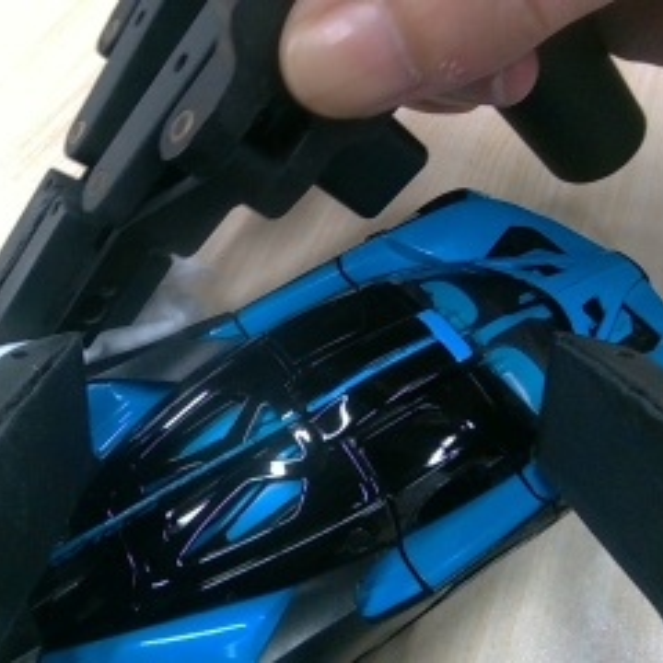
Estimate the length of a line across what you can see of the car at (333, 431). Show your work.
Actual size ≈ 6.2 cm
Edge pixels: (269, 295), (420, 612)
Apparent size = √((420 - 269)² + (612 - 295)²) = 351 px
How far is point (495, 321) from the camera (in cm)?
11.6
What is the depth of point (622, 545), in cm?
7.4
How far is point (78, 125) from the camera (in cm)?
11.4
